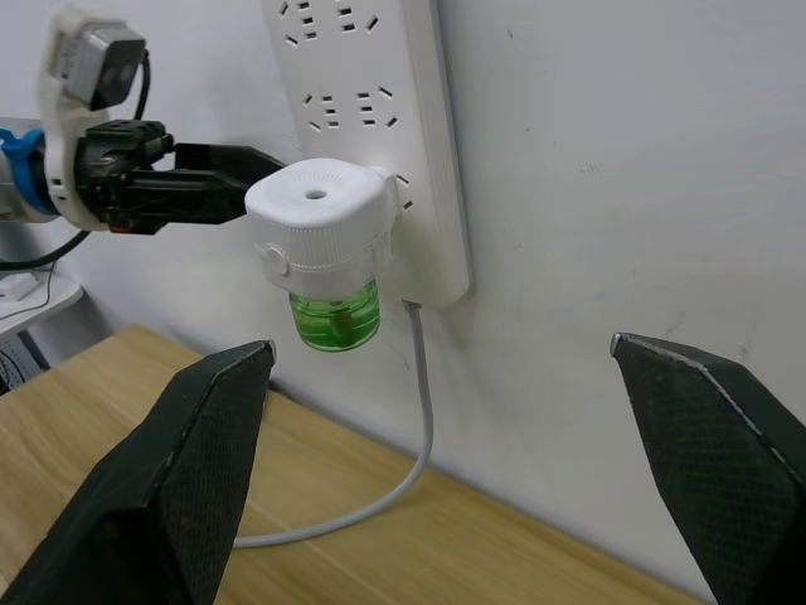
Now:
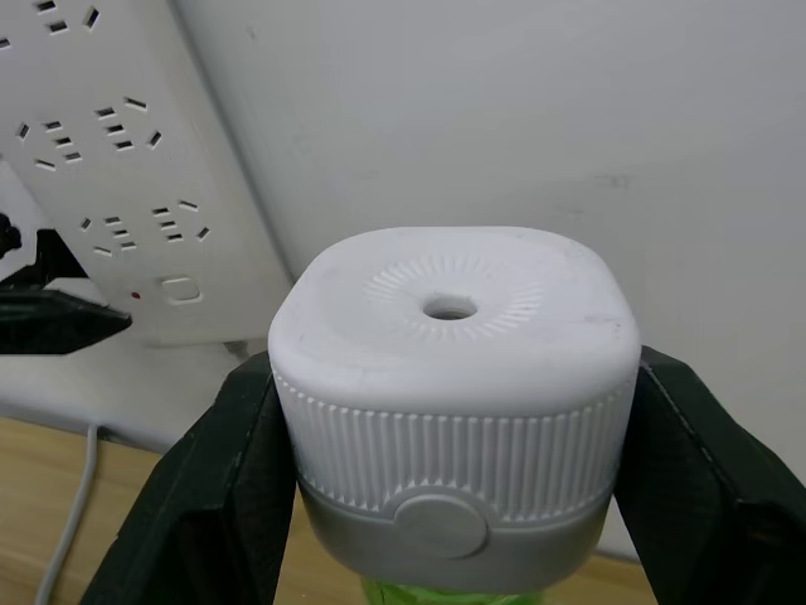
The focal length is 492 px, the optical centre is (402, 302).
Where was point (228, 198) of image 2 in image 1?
[437, 177]
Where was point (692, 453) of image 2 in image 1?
on the gripper
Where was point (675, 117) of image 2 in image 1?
out of view
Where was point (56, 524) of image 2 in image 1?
hidden
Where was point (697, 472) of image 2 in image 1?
on the gripper
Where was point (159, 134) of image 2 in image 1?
[393, 117]
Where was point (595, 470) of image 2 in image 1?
on the gripper
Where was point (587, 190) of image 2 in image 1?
out of view
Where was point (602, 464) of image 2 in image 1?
on the gripper
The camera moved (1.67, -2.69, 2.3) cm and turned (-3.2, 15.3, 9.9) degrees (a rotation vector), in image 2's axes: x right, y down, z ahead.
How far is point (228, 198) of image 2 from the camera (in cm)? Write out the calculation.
Match in image 1: (437, 177)
Lens distortion: small
Corrected for the turn = (437, 177) rotated by (3.2, -15.3, -9.9) degrees = (279, 151)
Parallax in x = 279 - 228 = 51 px
Pixels from centre = 279 - 402 = -123 px
Depth = (focal length × move right - pixels from centre × move ahead) / parallax = (492 × 1.67 - (-123) × 2.3) / 51 = (821.64 - (-282.9)) / 51 = 1104.54 / 51 = 21.7 cm
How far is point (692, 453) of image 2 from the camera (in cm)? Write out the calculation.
Match in image 1: it moves with the camera, so can't triangulate
Estimated depth ≈ 6.3 cm
